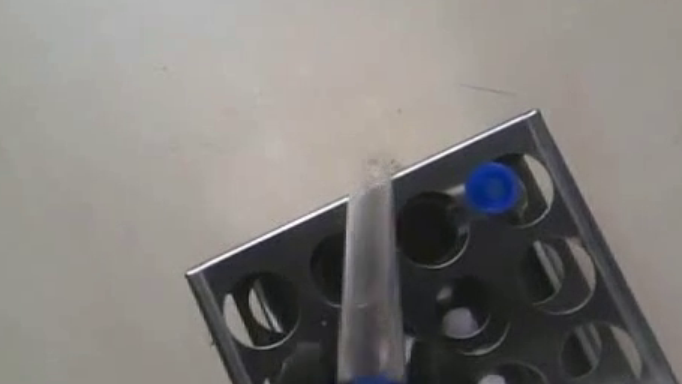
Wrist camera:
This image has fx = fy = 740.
Prompt: will need to grip the blue cap located at 493,189, how wide is it
Response: approx. 1.3 cm

